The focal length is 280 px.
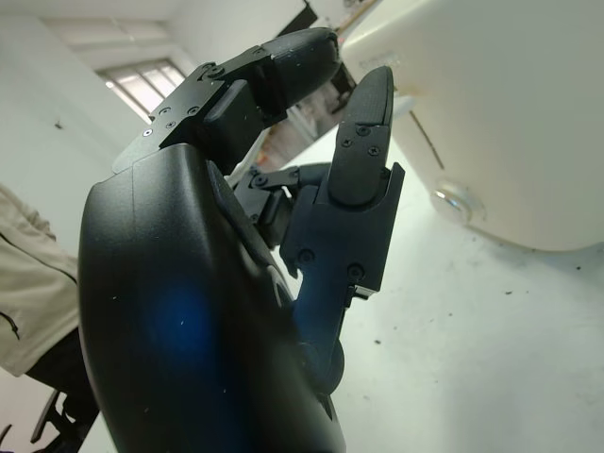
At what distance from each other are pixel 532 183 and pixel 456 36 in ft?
0.24

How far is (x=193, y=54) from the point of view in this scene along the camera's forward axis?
4059 millimetres

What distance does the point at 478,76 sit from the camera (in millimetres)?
107

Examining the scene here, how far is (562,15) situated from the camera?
80mm

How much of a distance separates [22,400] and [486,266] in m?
1.90

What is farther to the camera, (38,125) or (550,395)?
(38,125)

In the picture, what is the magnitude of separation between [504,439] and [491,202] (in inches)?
4.34

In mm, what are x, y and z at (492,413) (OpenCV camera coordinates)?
(89, 88, 124)

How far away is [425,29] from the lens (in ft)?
0.35

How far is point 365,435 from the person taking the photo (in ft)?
0.51

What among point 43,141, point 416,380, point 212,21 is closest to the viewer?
point 416,380

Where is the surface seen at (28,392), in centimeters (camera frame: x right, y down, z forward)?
(-123.8, 80.4, 125.5)

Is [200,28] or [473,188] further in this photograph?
[200,28]

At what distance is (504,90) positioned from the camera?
0.10m

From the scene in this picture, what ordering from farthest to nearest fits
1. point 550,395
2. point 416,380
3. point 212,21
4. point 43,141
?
point 212,21 → point 43,141 → point 416,380 → point 550,395

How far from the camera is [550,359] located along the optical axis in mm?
124

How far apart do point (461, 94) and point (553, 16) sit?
0.04 m

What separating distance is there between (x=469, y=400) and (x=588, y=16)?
0.519ft

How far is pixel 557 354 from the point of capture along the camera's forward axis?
12.3cm

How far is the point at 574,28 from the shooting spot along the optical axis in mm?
81

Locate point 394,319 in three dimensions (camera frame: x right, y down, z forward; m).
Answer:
(0.070, 0.071, 0.198)

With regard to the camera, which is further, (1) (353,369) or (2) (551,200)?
(1) (353,369)

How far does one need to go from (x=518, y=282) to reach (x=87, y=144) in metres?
2.84
